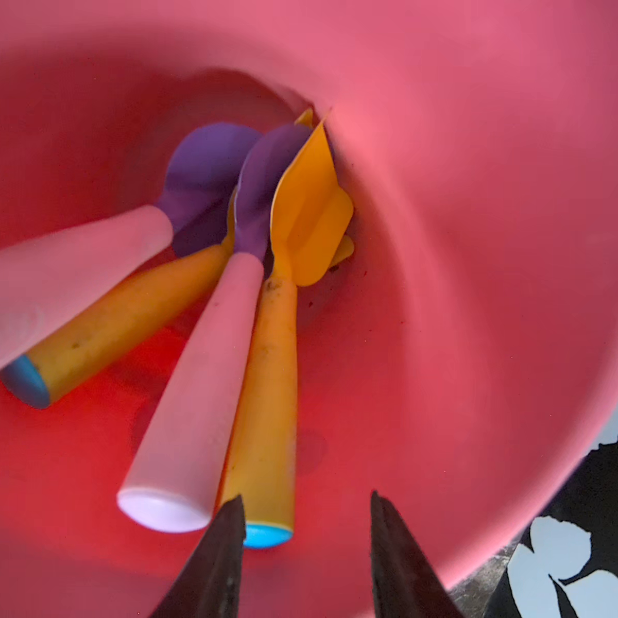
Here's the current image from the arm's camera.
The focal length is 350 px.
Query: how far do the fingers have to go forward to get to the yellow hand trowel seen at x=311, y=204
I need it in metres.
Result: 0.099
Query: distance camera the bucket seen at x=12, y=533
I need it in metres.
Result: 0.094
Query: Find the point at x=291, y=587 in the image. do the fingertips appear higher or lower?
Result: Higher.
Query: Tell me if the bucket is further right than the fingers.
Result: No.
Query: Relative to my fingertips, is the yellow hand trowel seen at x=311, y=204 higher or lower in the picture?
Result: Higher.
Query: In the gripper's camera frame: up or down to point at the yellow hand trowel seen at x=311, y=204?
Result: up
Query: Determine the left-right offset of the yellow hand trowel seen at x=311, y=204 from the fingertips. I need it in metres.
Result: right: 0.003
